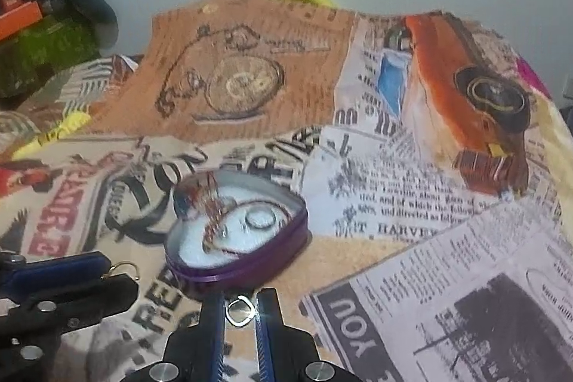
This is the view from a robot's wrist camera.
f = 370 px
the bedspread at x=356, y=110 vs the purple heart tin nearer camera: purple heart tin
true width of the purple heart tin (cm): 9
